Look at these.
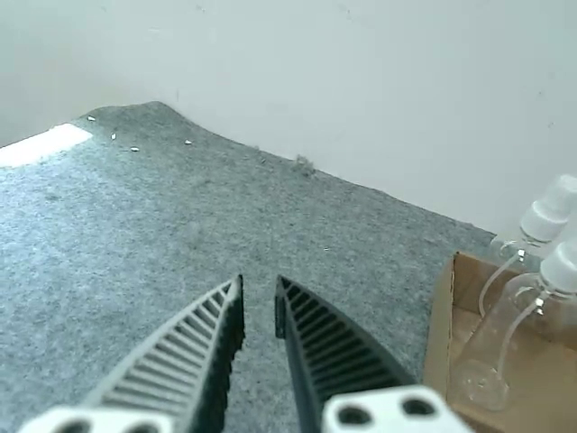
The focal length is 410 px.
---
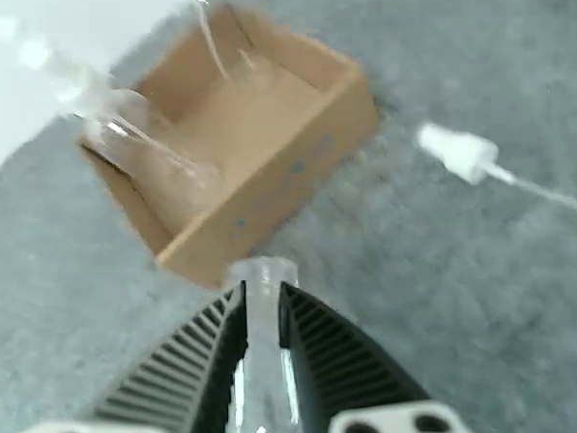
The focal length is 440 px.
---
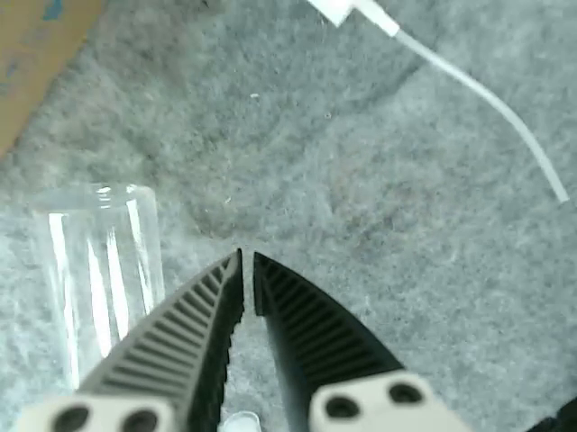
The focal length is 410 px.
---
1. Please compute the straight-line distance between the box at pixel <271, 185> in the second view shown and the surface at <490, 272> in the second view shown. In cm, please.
12.3 centimeters
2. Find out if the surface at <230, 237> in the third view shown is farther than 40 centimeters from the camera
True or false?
false
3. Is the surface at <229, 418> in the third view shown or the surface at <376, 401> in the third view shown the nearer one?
the surface at <376, 401> in the third view shown
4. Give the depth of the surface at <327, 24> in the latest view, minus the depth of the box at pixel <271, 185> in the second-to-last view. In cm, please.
-8.2 centimeters
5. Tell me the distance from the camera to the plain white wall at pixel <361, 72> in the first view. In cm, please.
44.8 centimeters
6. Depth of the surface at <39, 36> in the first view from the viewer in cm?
62.2 centimeters
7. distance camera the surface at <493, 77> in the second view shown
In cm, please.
26.6 centimeters
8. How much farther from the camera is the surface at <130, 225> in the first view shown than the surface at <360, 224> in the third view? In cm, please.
20.1 centimeters
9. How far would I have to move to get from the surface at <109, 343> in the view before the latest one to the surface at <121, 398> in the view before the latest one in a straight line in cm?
24.0 centimeters
